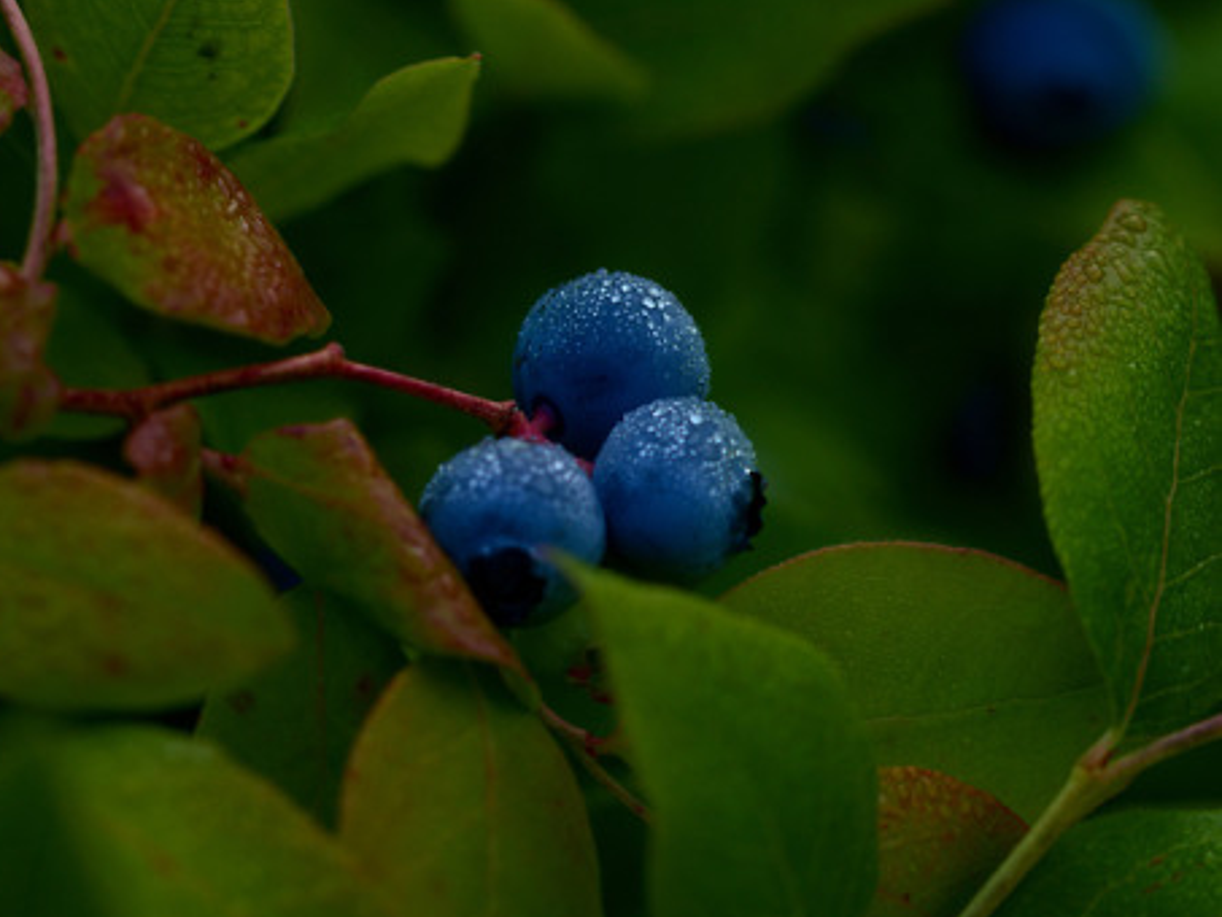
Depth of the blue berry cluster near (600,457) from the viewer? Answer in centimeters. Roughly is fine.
13 centimeters

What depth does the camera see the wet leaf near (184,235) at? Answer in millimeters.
125 millimeters

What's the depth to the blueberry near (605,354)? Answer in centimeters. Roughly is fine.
14 centimeters

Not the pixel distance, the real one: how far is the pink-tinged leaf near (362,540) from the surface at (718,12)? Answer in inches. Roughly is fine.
4 inches

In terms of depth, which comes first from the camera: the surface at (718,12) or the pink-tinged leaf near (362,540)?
the pink-tinged leaf near (362,540)

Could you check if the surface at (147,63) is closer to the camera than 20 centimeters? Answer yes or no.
yes

